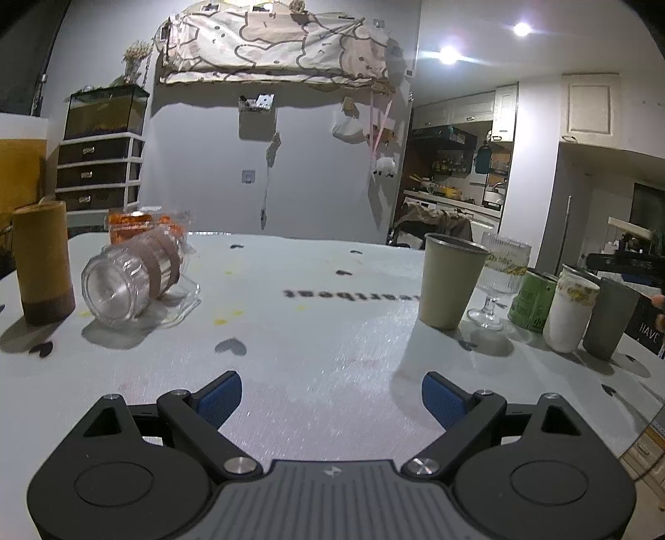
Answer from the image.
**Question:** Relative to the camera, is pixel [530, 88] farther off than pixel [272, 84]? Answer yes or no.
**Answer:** Yes.

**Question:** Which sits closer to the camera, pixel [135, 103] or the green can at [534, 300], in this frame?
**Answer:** The green can at [534, 300].

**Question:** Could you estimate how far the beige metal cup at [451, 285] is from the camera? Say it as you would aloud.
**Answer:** Thirty-five centimetres.

